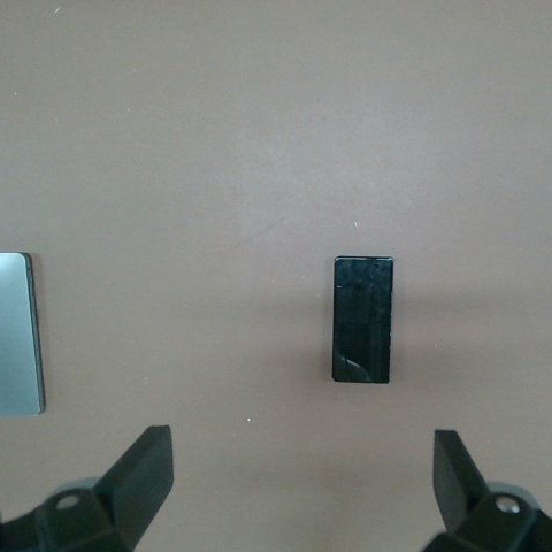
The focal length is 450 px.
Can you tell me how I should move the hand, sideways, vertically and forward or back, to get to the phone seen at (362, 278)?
My fingers reach the phone seen at (362, 278) once I move 1.8 inches right, 0.6 inches up and 15.0 inches forward.
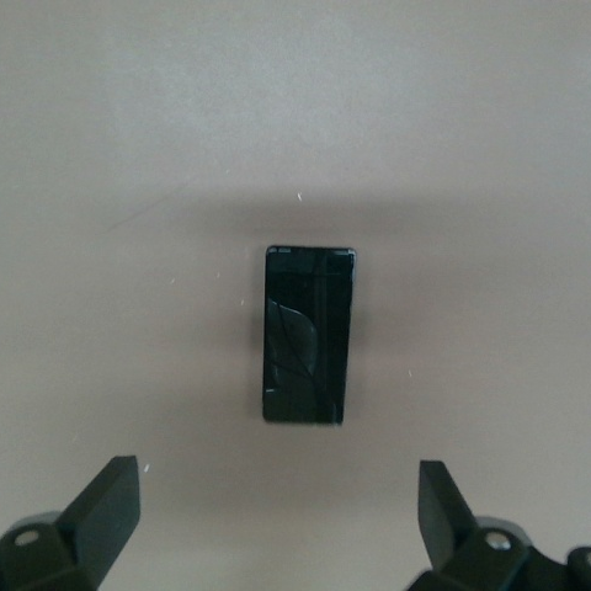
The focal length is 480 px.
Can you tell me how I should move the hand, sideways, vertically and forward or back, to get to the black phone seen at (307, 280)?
My fingers reach the black phone seen at (307, 280) once I move 0.3 inches right, 1.9 inches up and 8.9 inches forward.
